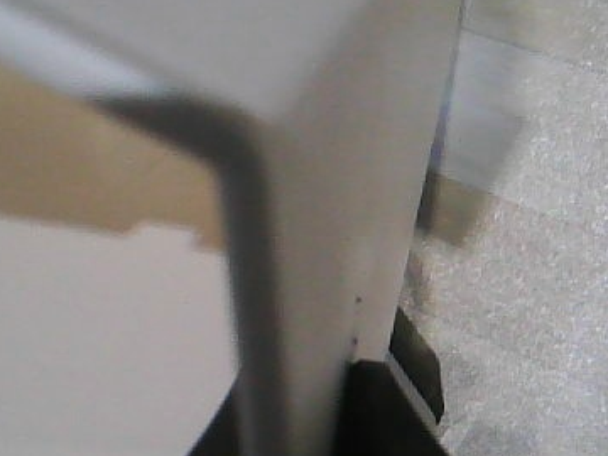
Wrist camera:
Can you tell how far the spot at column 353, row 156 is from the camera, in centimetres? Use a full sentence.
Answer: Along the camera's viewing axis, the spot at column 353, row 156 is 9 cm out.
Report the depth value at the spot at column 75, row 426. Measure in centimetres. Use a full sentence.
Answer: The camera is separated from the spot at column 75, row 426 by 27 cm.
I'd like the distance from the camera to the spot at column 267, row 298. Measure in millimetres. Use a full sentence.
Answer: The distance from the camera to the spot at column 267, row 298 is 67 mm.
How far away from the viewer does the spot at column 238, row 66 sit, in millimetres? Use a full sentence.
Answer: Looking through the camera, the spot at column 238, row 66 is about 61 mm away.
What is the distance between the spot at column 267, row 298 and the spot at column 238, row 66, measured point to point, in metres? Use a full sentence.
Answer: As the crow flies, the spot at column 267, row 298 to the spot at column 238, row 66 is 0.02 m.
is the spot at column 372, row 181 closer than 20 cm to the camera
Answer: yep
